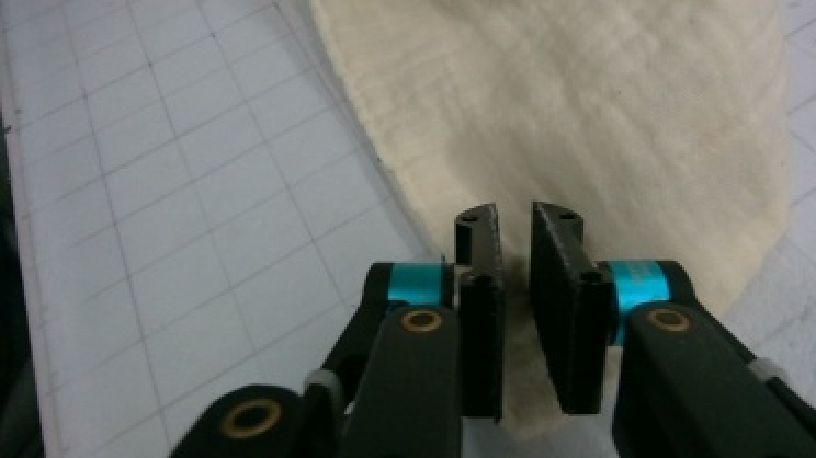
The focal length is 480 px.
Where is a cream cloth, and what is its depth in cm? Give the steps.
Location: (569, 86)
Opposite edges: (371, 139), (786, 139)
Size in the image = 786 − 371 = 415 px
Real size ≈ 10.9 cm
Distance from the camera = focal length × real size ÷ size in the image = 480 × 10.9 ÷ 415 = 12.6 cm
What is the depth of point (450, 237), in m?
0.104
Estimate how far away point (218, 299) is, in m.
0.119
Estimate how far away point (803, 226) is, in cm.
11.0
